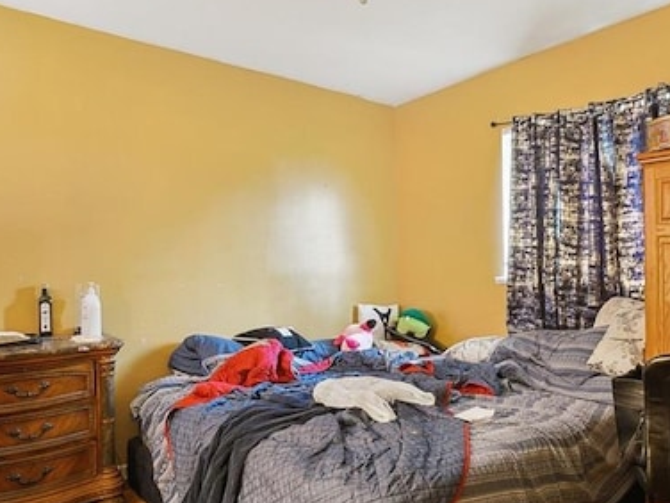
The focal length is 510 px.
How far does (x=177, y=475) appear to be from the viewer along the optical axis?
7.23 ft

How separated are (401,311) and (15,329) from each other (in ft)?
8.69

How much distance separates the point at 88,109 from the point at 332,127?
1733 mm

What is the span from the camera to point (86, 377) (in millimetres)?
2583

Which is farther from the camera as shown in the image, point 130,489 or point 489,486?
point 130,489

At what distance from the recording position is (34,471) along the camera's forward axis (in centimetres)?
242

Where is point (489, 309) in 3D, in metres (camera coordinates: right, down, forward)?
(1.14, 0.43, 3.66)

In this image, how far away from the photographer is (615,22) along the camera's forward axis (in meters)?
2.93

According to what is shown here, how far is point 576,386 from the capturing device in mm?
2370

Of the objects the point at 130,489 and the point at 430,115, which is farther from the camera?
the point at 430,115

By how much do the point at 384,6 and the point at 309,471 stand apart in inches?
94.3

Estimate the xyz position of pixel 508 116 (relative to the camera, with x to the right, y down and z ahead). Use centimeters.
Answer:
(123, -94, 354)

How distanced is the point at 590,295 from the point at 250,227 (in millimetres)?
2270

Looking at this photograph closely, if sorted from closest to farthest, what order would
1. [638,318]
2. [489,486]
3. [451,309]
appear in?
[489,486]
[638,318]
[451,309]

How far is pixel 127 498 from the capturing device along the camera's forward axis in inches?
110

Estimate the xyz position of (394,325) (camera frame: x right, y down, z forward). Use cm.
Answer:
(50, 61, 413)

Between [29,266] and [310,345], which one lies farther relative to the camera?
[310,345]

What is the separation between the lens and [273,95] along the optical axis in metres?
3.80

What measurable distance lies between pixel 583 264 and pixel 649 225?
88 centimetres

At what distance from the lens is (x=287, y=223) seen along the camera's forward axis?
384 cm

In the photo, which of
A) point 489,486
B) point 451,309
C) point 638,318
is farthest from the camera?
point 451,309

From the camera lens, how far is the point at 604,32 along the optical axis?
299 centimetres

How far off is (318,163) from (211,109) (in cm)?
89
